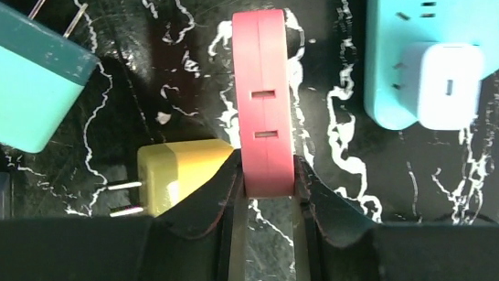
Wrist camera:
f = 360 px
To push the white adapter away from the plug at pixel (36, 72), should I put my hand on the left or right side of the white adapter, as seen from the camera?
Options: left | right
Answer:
left
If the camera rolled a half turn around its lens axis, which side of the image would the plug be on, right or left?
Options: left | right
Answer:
right
